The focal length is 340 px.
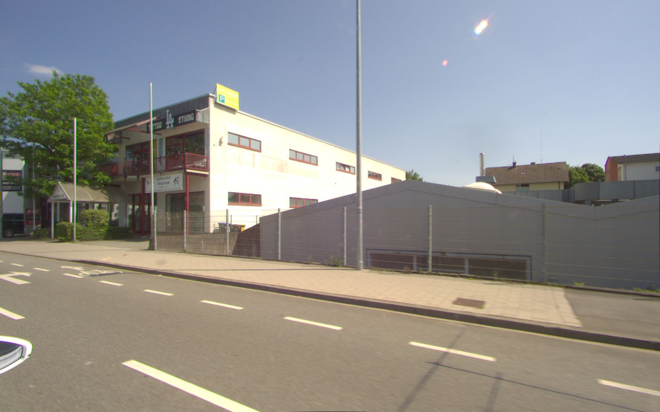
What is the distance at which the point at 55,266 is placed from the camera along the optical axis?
1053cm

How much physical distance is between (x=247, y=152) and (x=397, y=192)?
45.8ft

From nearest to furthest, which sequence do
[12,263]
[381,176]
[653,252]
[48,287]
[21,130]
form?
[48,287] < [653,252] < [12,263] < [21,130] < [381,176]

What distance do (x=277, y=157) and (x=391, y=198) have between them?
15.2 m

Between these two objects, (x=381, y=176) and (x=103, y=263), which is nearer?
(x=103, y=263)

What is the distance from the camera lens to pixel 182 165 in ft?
72.1

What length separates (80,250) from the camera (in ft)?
49.8

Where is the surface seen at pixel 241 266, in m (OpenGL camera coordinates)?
(-2.63, -1.56, -10.01)

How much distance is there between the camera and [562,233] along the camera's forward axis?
11260mm

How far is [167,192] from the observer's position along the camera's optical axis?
24.3m

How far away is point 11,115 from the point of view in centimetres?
2011

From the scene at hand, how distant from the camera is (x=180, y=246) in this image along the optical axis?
1611 centimetres

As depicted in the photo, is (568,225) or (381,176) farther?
(381,176)

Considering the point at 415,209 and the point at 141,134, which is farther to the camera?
the point at 141,134

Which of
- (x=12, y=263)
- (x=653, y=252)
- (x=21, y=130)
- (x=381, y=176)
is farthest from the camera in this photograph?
(x=381, y=176)

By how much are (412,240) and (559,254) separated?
16.4ft

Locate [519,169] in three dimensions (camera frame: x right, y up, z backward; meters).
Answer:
(35.88, 7.81, -64.01)

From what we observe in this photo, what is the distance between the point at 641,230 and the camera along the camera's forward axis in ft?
33.5

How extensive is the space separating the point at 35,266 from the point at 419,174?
50988 mm

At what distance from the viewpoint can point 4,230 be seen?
24815 mm

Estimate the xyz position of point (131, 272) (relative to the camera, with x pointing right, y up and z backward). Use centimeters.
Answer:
(-568, -166, -963)

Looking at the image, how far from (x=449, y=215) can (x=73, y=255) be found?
1476 centimetres

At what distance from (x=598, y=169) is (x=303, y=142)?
224 feet
